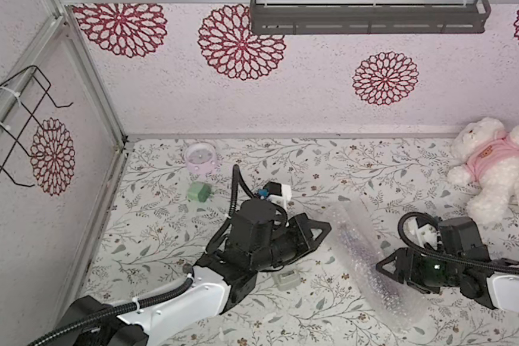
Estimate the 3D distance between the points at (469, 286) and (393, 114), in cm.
65.2
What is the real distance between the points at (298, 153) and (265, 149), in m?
0.092
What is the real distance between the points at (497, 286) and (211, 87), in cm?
83.1
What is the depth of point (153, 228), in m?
1.045
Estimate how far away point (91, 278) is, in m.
0.968
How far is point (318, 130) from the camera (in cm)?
126.9
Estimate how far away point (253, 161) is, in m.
1.183
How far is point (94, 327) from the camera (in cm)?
48.7
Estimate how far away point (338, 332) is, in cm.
89.2
